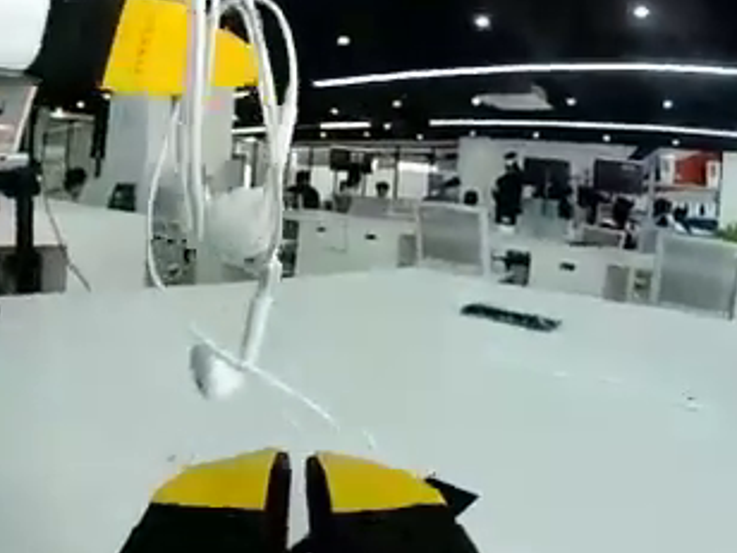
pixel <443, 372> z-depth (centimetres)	49.6
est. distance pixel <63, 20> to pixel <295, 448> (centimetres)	28.0
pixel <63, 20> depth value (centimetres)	9.7
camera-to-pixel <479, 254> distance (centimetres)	250.6
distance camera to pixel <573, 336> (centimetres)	68.3
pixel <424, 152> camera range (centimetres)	515.4
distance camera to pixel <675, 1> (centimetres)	294.5
